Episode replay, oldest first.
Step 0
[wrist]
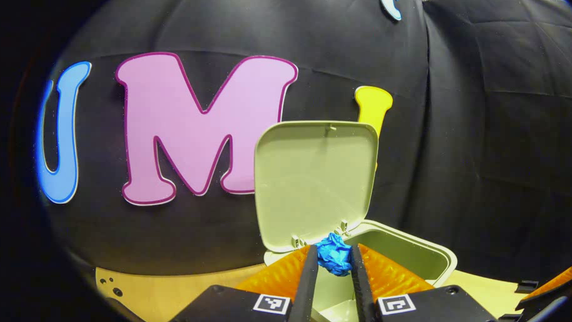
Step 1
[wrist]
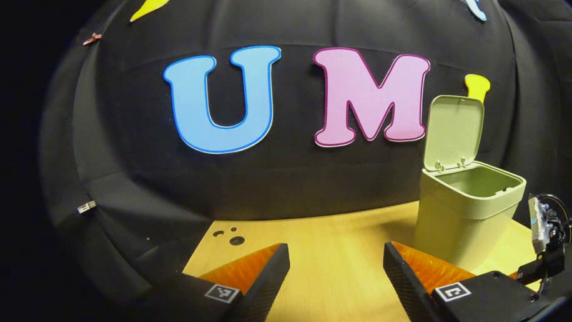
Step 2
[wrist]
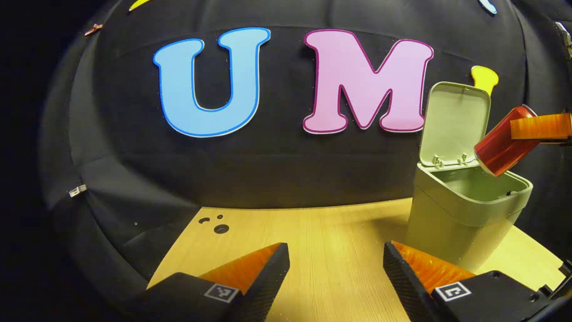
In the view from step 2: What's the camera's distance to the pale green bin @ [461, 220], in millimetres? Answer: 190 millimetres
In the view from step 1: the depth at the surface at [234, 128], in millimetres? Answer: 514 millimetres
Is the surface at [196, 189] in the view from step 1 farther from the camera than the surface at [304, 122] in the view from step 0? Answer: yes
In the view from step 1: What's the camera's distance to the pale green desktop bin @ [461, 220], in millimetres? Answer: 230 millimetres
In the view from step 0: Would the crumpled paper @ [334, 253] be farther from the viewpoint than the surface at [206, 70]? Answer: no
